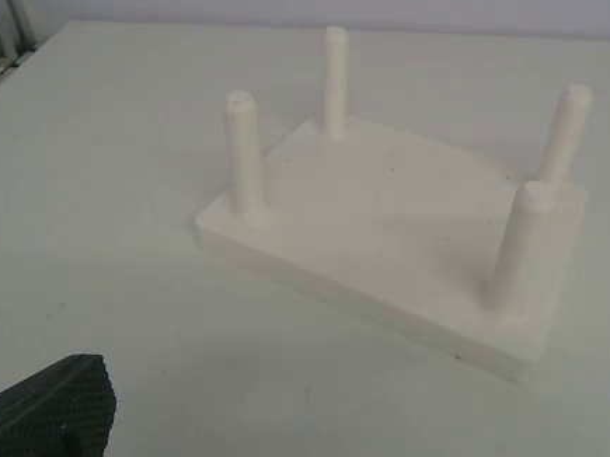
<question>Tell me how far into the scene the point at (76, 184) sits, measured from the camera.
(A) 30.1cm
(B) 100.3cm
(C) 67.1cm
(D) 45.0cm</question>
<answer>(A)</answer>
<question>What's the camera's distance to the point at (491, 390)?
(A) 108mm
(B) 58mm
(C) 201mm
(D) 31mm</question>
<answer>(C)</answer>
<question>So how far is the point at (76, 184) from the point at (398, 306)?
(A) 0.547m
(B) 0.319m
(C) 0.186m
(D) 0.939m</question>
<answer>(C)</answer>
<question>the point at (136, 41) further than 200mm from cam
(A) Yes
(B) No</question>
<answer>(A)</answer>
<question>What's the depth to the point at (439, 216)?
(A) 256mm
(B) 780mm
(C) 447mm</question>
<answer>(A)</answer>
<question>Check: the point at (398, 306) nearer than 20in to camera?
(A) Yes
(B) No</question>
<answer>(A)</answer>
